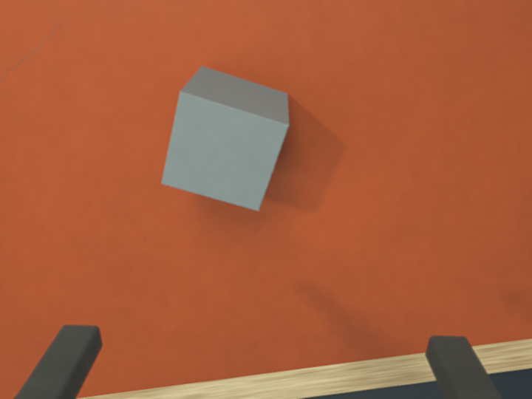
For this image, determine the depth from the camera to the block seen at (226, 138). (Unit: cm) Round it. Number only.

16

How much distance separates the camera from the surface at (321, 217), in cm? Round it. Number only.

24

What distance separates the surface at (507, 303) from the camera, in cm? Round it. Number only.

26

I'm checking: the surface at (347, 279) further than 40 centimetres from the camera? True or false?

False

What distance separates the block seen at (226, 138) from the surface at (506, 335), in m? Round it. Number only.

0.24

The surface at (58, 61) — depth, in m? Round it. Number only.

0.20

